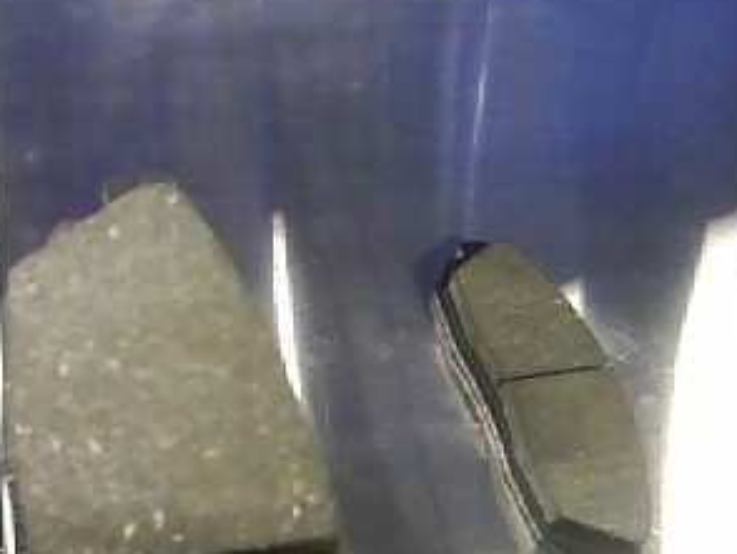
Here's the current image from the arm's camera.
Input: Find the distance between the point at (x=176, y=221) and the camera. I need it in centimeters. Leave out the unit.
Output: 14.6
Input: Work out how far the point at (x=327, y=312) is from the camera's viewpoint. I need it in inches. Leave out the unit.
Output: 14.1
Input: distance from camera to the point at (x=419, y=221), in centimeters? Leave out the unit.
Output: 38.9
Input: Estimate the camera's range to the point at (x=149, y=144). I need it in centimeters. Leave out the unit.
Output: 38.5
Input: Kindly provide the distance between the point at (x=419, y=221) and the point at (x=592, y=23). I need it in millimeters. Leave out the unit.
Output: 126
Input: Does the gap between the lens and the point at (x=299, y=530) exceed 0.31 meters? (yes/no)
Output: No
